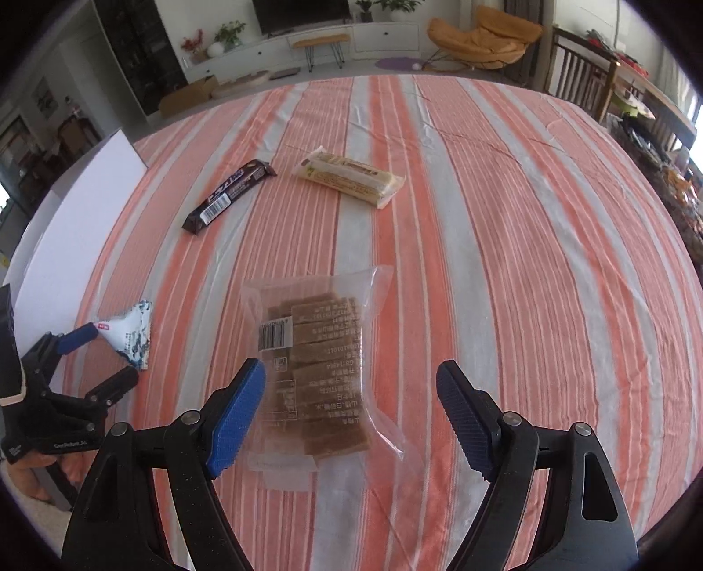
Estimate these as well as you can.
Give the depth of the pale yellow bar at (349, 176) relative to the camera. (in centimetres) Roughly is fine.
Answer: Approximately 22 cm.
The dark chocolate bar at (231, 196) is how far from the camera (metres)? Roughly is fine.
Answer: Approximately 0.24 m.
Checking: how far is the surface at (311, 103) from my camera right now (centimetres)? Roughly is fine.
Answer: Approximately 34 cm.
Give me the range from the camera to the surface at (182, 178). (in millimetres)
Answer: Approximately 295 mm.
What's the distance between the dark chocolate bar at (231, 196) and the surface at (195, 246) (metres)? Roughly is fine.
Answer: Approximately 0.06 m.
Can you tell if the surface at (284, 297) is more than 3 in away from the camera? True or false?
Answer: True.
